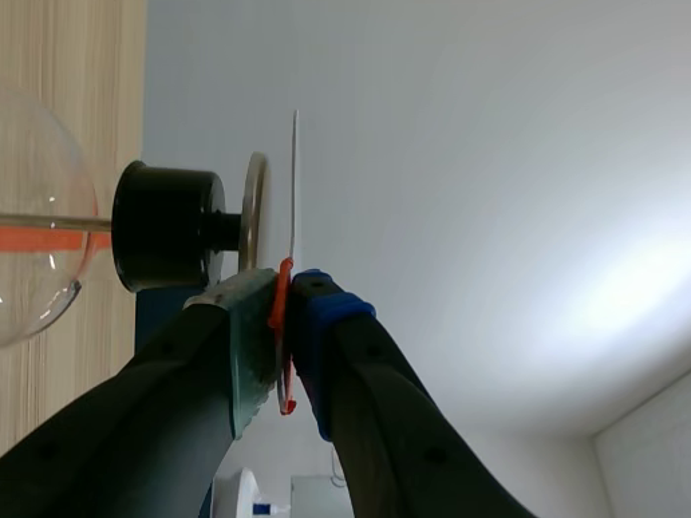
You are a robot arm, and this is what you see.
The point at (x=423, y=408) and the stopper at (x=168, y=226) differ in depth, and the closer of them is the point at (x=423, y=408).
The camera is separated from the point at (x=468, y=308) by six feet.
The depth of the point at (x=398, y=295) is six feet.
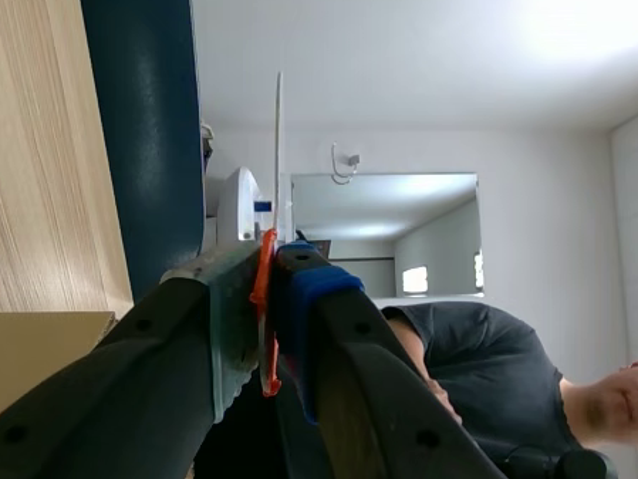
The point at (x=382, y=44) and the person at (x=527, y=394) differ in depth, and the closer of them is the person at (x=527, y=394).
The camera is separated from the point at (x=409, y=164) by nine feet.
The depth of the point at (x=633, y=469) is nine feet.
